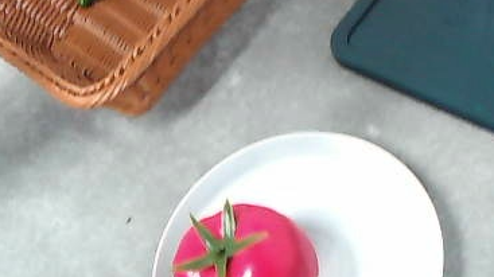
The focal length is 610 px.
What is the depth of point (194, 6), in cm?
43.4
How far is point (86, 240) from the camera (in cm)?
45.3
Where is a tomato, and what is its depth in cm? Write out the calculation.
Pixel: (244, 261)
Endpoints: (174, 268), (318, 268)
Apparent size = 318 - 174 = 144 px
Actual size ~ 8.3 cm
Distance = focal length * actual size / apparent size = 610 * 8.3 / 144 = 35.2 cm
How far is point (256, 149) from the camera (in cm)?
41.7
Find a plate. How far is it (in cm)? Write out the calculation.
Pixel: (366, 214)
Endpoints: (152, 274), (442, 274)
Apparent size = 442 - 152 = 290 px
Actual size ~ 18.4 cm
Distance = focal length * actual size / apparent size = 610 * 18.4 / 290 = 38.7 cm
